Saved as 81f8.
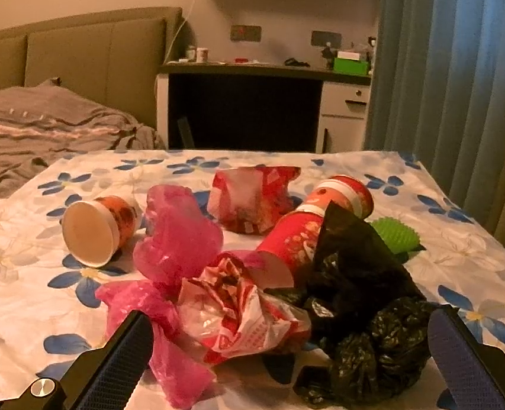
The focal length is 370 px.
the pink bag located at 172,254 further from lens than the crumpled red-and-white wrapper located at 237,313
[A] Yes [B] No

[A]

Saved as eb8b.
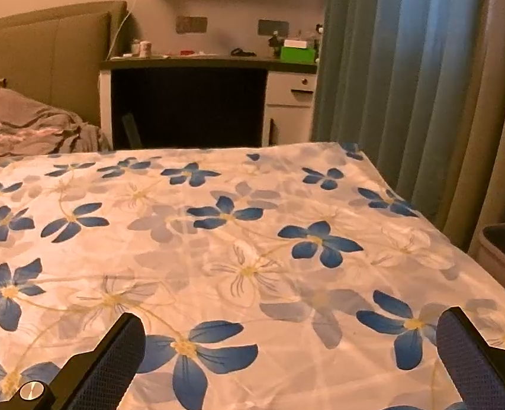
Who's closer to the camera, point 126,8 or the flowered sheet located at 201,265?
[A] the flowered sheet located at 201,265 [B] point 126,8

[A]

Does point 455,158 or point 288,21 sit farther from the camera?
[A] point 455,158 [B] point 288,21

[B]

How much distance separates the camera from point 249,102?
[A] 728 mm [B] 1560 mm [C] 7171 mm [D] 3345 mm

[B]

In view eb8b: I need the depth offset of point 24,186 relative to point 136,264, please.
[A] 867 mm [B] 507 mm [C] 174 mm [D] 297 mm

[C]

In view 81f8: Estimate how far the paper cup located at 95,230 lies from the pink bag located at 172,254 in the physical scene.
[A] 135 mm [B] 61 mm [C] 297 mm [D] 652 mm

[A]

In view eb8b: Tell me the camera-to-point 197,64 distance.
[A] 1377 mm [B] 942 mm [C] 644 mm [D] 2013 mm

[A]

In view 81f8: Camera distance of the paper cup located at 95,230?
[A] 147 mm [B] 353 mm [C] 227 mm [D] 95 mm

[B]

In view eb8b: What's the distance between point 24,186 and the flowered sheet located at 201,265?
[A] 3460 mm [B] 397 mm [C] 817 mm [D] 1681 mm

[B]

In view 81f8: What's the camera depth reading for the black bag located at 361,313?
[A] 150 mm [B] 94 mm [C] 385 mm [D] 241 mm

[D]

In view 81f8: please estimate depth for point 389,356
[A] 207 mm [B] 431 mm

[A]

